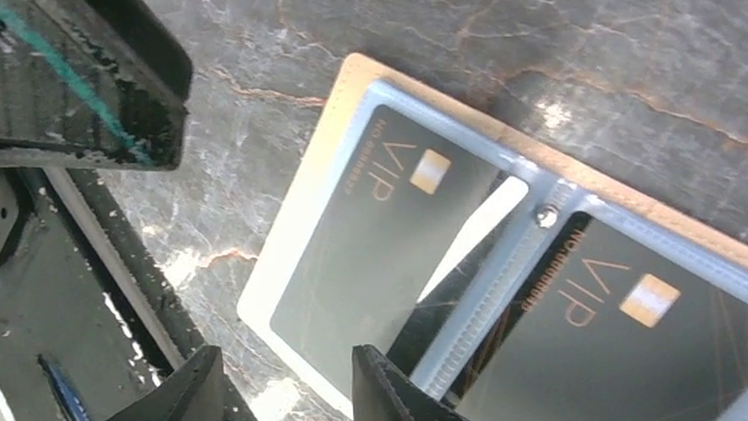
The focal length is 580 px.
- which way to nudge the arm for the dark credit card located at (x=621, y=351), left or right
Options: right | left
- right
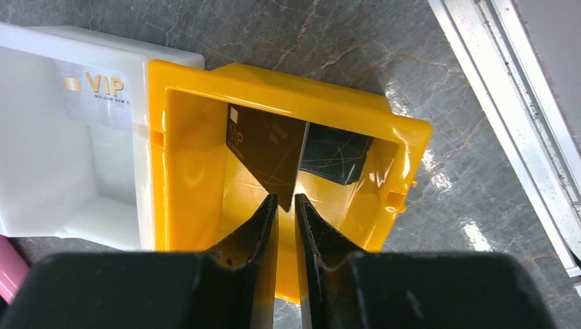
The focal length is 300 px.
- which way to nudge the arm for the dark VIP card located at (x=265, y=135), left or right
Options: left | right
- left
